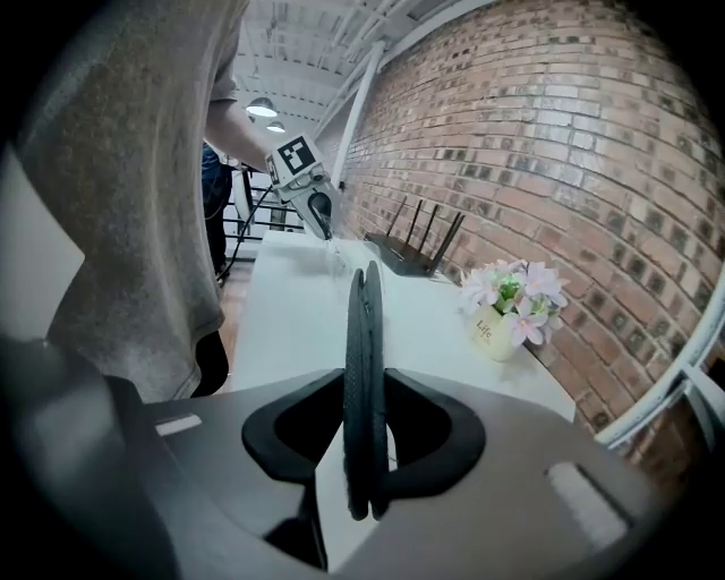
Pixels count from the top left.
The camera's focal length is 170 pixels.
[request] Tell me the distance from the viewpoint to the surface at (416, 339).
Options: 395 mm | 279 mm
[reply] 279 mm
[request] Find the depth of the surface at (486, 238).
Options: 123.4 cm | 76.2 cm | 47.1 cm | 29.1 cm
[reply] 47.1 cm
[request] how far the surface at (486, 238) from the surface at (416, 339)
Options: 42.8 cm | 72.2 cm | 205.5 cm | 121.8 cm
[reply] 42.8 cm
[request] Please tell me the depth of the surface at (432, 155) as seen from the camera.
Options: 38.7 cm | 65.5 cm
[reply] 65.5 cm
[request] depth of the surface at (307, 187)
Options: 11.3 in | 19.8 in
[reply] 11.3 in
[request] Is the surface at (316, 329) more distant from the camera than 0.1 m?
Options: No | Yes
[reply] Yes
